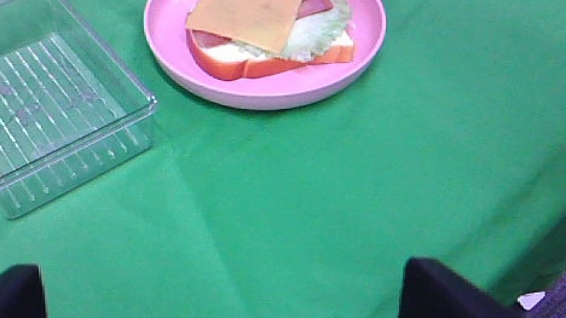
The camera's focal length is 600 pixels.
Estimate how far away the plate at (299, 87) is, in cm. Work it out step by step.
Physical size ≈ 20.7 cm
Opposite edges: (144, 27), (385, 27)
Size in pixels = 385 - 144 = 241 px
Depth = focal length × physical size / size in pixels = 600 × 20.7 / 241 = 51.5 cm
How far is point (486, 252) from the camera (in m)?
0.41
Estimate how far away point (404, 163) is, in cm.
45.3
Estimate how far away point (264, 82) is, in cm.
50.4
